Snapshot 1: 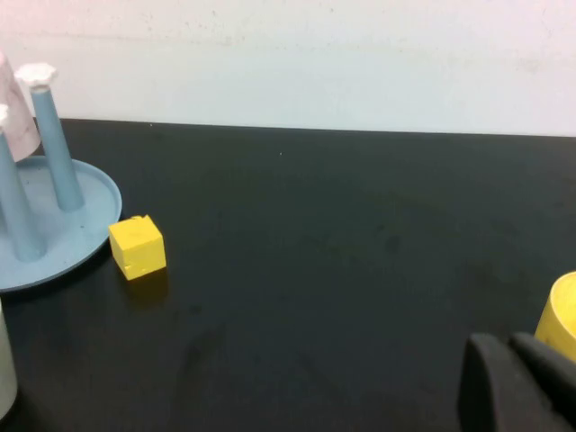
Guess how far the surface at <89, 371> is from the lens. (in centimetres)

32.2 cm.

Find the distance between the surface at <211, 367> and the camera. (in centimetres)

33.0 cm.

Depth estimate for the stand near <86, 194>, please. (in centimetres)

43.8 cm.

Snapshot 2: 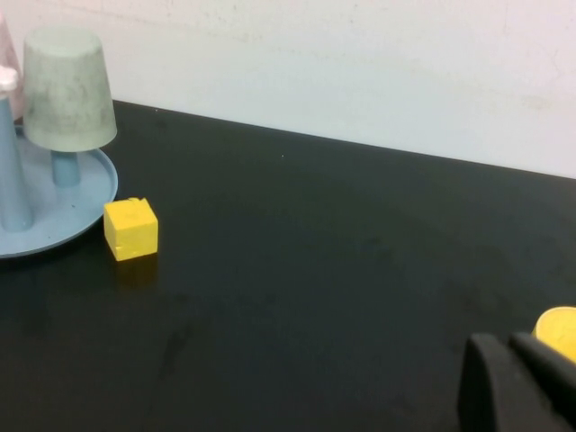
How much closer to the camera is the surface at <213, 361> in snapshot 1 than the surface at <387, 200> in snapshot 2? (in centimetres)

15.5 cm.

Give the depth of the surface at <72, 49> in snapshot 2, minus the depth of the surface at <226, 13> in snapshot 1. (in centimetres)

-12.9 cm.

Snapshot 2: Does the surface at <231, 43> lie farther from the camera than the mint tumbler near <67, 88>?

Yes.

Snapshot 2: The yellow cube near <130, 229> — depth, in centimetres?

36.2 cm.

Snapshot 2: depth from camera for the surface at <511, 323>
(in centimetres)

40.0 cm.

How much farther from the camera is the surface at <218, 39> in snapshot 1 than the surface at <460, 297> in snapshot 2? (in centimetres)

7.9 cm.

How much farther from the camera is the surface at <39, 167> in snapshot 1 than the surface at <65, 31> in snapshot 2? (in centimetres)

9.0 cm.

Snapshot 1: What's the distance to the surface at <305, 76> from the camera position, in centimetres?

51.8 cm.

